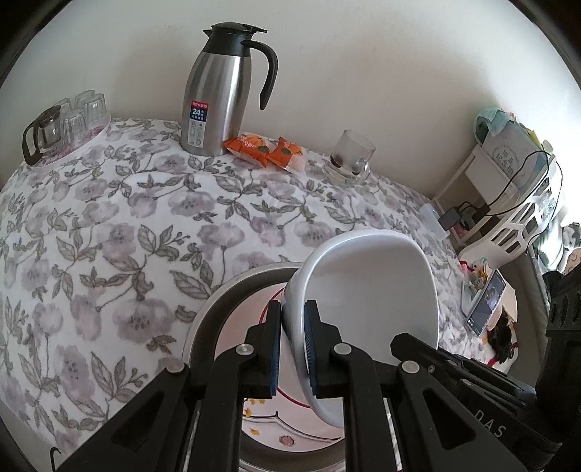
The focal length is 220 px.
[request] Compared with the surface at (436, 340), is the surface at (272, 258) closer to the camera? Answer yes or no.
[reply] No.
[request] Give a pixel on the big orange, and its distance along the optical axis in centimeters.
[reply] I can't answer that: there isn't a big orange in the photo.
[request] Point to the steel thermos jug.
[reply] (218, 98)
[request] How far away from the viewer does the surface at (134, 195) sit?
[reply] Maybe 29.8 centimeters.
